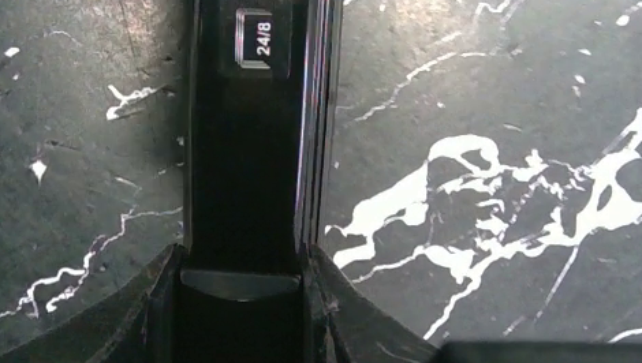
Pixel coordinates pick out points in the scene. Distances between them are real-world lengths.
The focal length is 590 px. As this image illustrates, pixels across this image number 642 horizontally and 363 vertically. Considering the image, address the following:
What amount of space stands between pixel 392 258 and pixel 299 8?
0.350ft

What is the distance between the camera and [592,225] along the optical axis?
196mm

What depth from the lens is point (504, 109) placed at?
0.566ft

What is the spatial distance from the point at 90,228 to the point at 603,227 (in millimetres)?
162

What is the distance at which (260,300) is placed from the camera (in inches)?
4.74

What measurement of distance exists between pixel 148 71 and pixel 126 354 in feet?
0.284

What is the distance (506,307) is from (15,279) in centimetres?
16.4

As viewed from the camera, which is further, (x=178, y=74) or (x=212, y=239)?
(x=178, y=74)

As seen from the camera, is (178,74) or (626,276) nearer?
(178,74)

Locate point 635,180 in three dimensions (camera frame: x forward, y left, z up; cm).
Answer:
(19.0, -9.6, 0.0)

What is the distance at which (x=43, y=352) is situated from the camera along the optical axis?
3.01 inches

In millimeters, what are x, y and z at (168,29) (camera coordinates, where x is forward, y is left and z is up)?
(150, 39, 39)

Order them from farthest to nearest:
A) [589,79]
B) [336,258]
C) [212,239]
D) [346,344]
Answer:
[336,258], [589,79], [212,239], [346,344]

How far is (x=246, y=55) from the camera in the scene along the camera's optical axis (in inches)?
4.29

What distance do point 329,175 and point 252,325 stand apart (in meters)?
0.065

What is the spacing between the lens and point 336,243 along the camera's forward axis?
18.9cm

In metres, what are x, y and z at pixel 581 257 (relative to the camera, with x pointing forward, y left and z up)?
(0.202, -0.085, -0.025)

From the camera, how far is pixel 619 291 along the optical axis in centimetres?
21.2

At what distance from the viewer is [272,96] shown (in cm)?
11.2

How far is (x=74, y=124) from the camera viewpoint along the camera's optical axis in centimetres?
15.9

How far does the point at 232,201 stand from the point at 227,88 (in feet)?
0.075

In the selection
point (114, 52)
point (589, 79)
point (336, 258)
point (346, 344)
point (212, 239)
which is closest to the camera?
point (346, 344)

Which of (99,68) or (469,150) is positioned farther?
(469,150)
